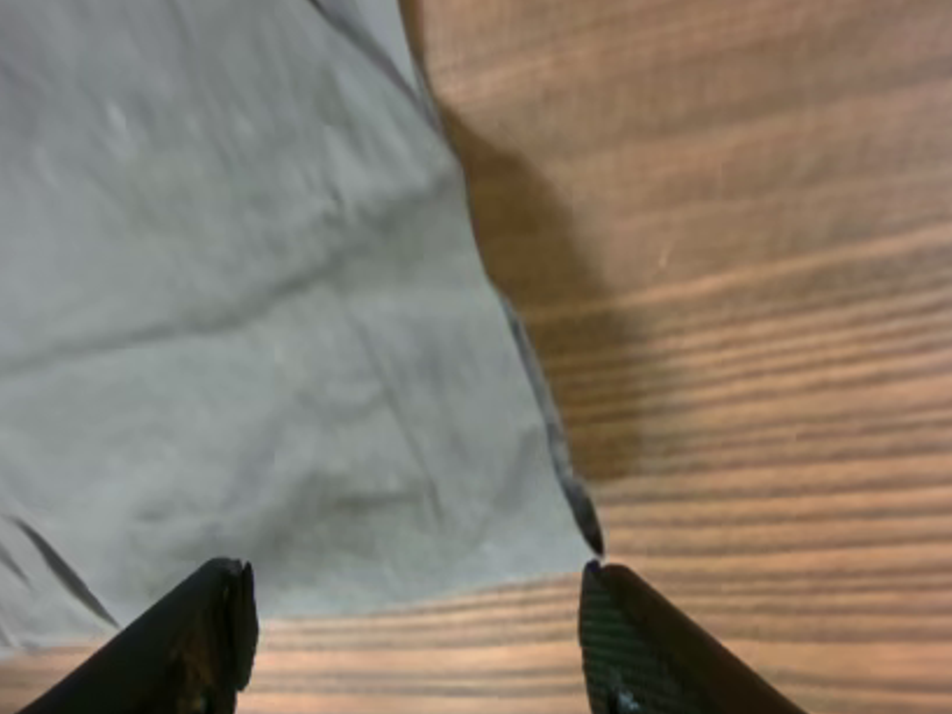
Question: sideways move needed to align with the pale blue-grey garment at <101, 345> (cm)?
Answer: 8 centimetres left

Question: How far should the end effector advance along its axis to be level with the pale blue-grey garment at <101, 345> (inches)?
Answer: Approx. 4 inches

